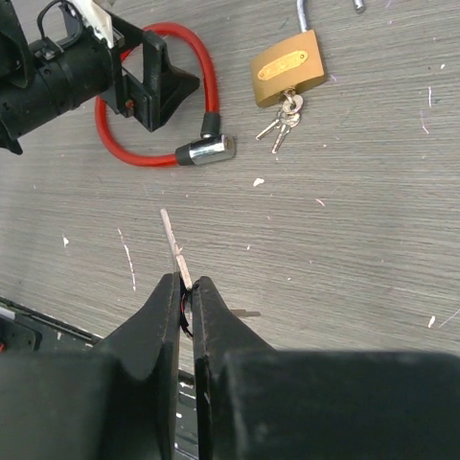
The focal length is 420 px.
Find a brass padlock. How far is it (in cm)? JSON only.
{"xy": [287, 67], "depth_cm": 37.6}
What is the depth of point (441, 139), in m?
0.307
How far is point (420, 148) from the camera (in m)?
0.314
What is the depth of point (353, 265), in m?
0.327
